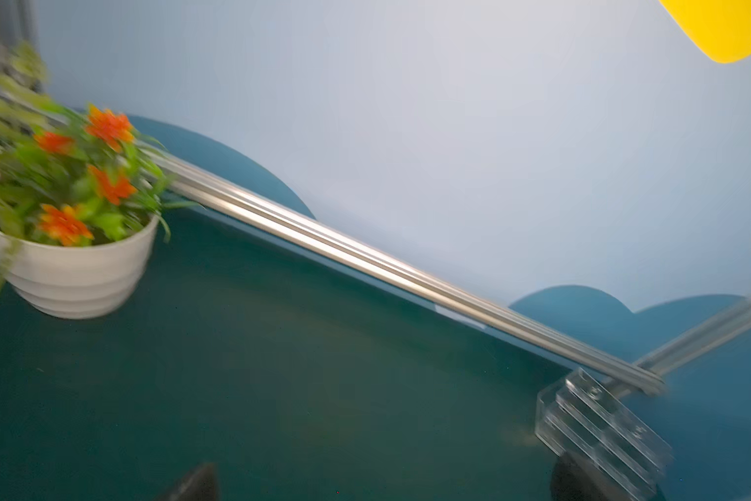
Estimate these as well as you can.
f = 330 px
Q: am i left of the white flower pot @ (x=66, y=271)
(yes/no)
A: no
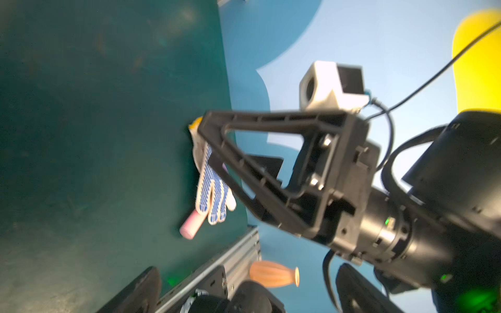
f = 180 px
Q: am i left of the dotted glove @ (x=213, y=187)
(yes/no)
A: no
